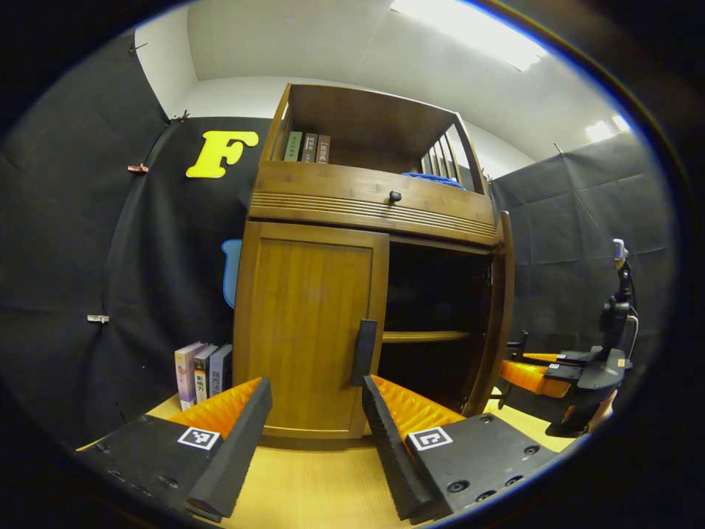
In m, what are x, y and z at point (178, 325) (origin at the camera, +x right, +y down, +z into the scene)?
(-0.636, 0.259, 0.671)

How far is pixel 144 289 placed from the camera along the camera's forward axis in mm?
624

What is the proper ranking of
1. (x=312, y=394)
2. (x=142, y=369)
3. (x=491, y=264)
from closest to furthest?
1. (x=312, y=394)
2. (x=491, y=264)
3. (x=142, y=369)

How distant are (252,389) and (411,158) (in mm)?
1079

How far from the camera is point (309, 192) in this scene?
1.438 ft

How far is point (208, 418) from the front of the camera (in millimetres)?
76

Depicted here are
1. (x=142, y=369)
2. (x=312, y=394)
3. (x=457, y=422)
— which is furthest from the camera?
(x=142, y=369)

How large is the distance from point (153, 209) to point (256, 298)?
2.445 feet

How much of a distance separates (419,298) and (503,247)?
0.383 meters

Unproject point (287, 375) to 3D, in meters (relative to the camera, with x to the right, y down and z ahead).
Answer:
(-0.118, 0.242, 0.392)

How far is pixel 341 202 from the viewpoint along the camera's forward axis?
0.445 meters

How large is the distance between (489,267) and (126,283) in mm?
1176

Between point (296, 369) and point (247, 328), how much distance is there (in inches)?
5.19

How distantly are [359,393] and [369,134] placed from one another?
0.961 metres

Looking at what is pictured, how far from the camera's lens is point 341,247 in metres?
0.435

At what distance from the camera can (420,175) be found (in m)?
0.554

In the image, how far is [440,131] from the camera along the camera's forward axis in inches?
28.65

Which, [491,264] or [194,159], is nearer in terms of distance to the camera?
[491,264]

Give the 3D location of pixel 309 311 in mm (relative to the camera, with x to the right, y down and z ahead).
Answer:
(-77, 97, 416)

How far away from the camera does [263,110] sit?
988 mm

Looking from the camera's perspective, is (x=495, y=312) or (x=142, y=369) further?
(x=142, y=369)

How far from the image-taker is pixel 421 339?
18.34 inches

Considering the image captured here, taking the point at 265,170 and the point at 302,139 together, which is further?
the point at 302,139
